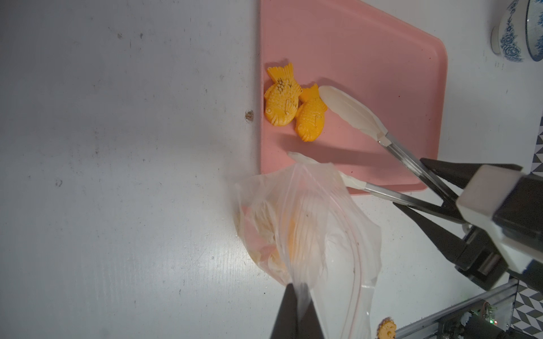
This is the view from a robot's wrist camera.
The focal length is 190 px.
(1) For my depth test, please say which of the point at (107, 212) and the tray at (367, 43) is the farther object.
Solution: The tray at (367, 43)
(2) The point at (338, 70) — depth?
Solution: Approx. 24.6 centimetres
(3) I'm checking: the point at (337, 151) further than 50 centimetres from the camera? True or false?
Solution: False
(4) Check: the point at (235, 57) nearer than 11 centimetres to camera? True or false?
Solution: False
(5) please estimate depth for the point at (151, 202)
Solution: Approx. 18.3 centimetres
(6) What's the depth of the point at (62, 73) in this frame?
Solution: Approx. 15.1 centimetres
